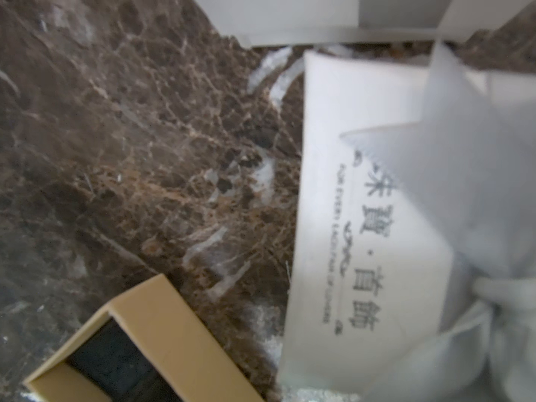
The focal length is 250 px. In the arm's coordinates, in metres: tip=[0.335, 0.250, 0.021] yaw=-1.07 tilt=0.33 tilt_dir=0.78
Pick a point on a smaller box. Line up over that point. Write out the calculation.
Smaller box: pixel (149, 311)
Where the gripper would land: (306, 352)
Error right in the image ≈ -0.054 m
Error up in the image ≈ 0.023 m
Image right, in the arm's axes = (cos(yaw), sin(yaw)) = (cos(-1.07), sin(-1.07)) = (0.480, -0.877)
Image up, in the arm's axes = (-sin(yaw), cos(yaw)) = (0.877, 0.480)
Move = error right × image right + error up × image up = -0.054 × (0.480, -0.877) + 0.023 × (0.877, 0.480) = (-0.006, 0.058) m
Target = tip + move = (0.335, 0.250) + (-0.006, 0.058) = (0.329, 0.308) m
Length of the move = √((-0.006)² + 0.058²) = 0.058 m
Lined up before moving (within 0.02 m)? 0.058 ≥ 0.02, so no
